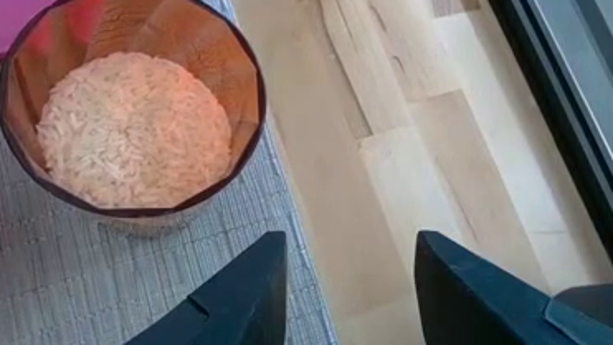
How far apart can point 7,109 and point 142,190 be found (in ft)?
0.182

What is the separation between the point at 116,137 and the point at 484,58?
0.857 feet

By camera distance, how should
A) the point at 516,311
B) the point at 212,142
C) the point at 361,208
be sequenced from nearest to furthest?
the point at 516,311
the point at 212,142
the point at 361,208

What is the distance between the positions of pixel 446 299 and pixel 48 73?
0.177 metres

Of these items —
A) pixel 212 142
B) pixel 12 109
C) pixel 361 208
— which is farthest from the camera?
pixel 361 208

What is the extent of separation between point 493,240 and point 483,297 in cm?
26.6

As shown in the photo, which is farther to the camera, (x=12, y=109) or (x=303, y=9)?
(x=303, y=9)

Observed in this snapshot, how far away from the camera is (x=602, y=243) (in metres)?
0.340

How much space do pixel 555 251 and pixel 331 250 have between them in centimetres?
14.5

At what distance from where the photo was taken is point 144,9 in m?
0.209

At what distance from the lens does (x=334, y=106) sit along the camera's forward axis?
0.334 metres

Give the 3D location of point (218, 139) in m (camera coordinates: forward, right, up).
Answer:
(0.233, -0.038, 0.014)

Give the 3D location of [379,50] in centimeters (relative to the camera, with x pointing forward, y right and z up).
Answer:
(35.5, 4.8, 8.1)

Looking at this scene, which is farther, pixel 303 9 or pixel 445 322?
pixel 303 9

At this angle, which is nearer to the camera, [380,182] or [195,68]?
[195,68]

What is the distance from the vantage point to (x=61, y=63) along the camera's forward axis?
20.8cm

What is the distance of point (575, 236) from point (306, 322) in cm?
18.3

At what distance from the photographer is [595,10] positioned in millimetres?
1547

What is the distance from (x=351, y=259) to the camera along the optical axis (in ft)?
0.996

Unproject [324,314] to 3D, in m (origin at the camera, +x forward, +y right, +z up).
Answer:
(0.290, 0.010, -0.077)

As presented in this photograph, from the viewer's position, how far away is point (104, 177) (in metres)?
0.206

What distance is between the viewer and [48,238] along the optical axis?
274 mm

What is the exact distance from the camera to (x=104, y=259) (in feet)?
0.907
